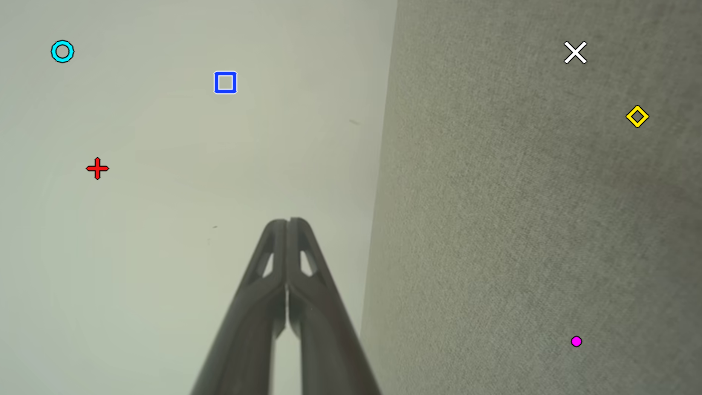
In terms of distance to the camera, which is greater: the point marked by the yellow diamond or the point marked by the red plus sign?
the point marked by the red plus sign
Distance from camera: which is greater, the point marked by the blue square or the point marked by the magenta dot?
the point marked by the blue square
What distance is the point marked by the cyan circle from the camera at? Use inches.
15.7 inches
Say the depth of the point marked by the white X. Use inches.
6.6 inches
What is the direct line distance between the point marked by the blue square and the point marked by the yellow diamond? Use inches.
17.2 inches
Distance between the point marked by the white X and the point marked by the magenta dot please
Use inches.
4.9 inches
